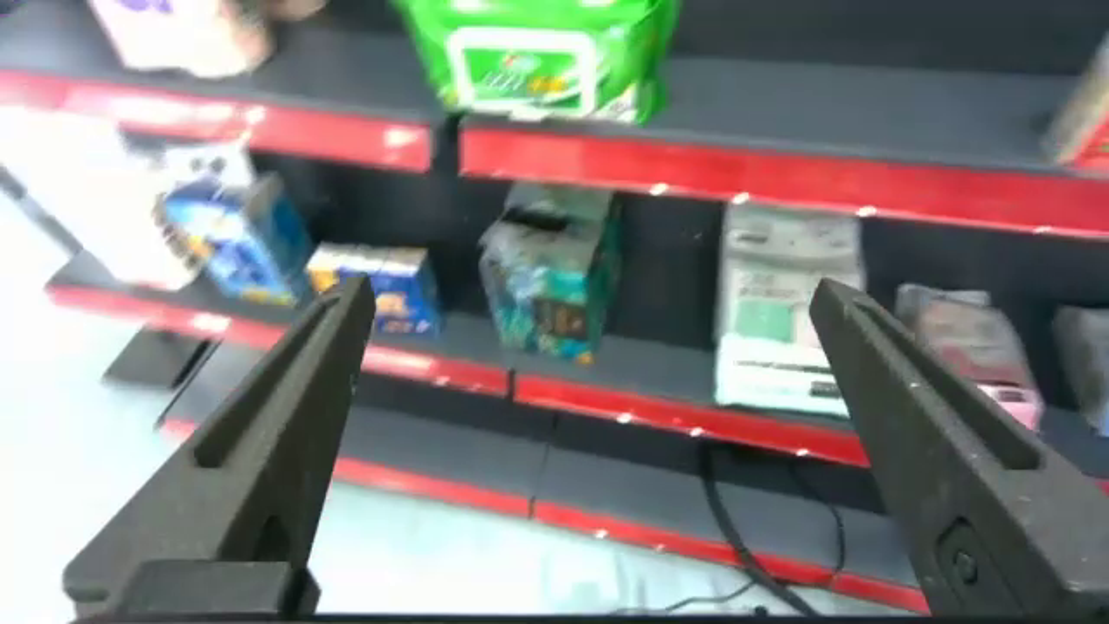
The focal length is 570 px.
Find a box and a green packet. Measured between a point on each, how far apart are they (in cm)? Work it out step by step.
Box: at (239, 224), depth ~ 73.8 cm
Green packet: at (529, 59), depth ~ 42.4 cm
Difference across the image ~ 40.0 cm
Depth difference = 73.8 - 42.4 = 31.4 cm
Straight-line distance = sqrt(difference across the image**2 + depth difference**2) = sqrt(40.0**2 + 31.4**2) = 50.9 cm
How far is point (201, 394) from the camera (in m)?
1.198
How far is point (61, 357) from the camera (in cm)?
148.8
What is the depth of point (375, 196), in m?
0.934
